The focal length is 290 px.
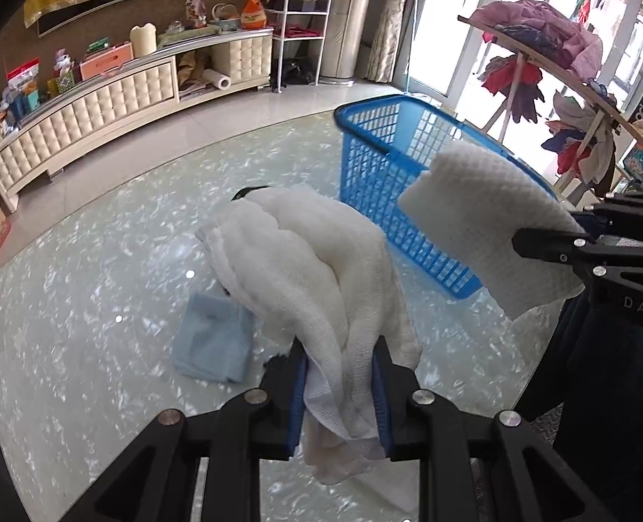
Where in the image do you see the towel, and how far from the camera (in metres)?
(484, 213), 0.141 metres

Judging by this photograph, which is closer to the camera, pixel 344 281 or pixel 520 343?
pixel 344 281

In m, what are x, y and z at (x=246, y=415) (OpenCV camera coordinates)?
(-0.021, 0.041, 0.068)

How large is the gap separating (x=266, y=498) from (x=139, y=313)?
0.22m

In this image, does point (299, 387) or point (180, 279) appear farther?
point (180, 279)

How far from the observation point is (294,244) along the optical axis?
4.49 inches

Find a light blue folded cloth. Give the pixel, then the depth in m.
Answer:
(213, 336), 0.252 m

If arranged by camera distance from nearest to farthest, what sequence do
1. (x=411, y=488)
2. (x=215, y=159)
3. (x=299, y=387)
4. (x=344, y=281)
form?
(x=299, y=387)
(x=344, y=281)
(x=411, y=488)
(x=215, y=159)

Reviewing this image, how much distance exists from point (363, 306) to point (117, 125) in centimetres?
156.9

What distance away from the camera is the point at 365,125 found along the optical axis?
0.32 meters

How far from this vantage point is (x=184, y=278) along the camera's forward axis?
295 millimetres

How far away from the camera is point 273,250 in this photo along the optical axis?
0.11 m

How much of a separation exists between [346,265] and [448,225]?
0.09 meters

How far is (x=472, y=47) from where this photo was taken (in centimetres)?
130.4

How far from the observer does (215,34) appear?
3.519 ft

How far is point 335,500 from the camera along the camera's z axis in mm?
184

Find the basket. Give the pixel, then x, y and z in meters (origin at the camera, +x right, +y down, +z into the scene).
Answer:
[380, 163], at (0.058, -0.098, 0.272)

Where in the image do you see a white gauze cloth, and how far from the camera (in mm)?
(305, 270), 110 mm

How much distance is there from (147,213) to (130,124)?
48.51 inches

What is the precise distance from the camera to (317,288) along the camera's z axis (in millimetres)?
108

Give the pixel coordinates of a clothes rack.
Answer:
(550,54)

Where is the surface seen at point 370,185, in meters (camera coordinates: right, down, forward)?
(0.054, -0.083, 0.308)
